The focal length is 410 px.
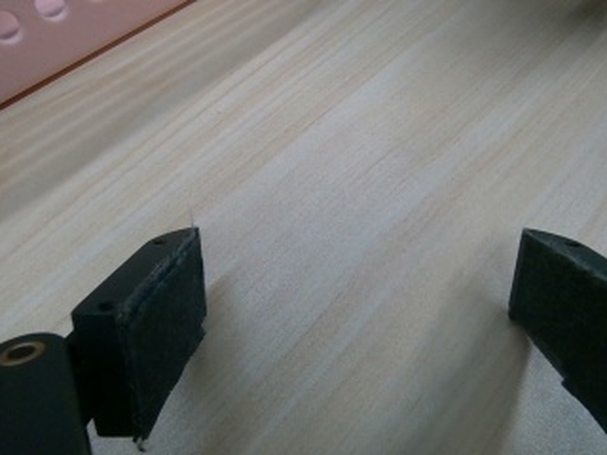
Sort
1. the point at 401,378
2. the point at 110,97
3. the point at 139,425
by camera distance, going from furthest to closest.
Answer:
the point at 110,97 → the point at 401,378 → the point at 139,425

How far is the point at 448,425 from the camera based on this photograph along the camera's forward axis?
0.09 meters

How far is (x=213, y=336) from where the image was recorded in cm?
10.3

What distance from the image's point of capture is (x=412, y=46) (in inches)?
5.96

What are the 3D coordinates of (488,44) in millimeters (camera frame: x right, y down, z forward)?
(69, -69, 151)

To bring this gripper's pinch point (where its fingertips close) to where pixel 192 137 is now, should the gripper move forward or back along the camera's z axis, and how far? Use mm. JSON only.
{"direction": "forward", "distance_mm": 21}

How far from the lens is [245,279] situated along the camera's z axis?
0.361 feet

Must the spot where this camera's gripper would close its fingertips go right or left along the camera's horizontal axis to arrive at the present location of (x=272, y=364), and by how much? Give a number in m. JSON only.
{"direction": "left", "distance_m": 0.022}

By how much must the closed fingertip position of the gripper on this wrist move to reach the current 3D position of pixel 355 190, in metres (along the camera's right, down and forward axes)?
(0.001, -0.018, 0.009)

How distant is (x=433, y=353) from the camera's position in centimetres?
9.9

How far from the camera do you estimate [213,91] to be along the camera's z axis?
14.3 centimetres

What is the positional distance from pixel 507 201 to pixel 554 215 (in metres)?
0.01

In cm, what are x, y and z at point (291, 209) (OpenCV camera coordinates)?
(-0.3, -0.5, 12.0)

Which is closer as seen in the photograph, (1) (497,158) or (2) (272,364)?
(2) (272,364)

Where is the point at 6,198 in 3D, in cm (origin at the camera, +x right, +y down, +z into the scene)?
(-8.7, -0.9, 12.5)

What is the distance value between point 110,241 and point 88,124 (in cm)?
4.6

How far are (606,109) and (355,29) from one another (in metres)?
0.09

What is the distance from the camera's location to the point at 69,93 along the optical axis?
0.14 m

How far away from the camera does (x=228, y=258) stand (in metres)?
0.11

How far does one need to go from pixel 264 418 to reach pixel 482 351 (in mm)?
55

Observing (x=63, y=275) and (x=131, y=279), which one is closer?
(x=131, y=279)

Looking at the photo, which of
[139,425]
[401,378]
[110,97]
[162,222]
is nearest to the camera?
[139,425]

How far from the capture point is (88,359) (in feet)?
0.20

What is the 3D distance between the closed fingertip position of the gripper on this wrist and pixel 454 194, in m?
0.04

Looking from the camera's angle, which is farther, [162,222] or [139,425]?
[162,222]

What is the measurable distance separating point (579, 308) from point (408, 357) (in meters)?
0.04

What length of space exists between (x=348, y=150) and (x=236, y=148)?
35mm
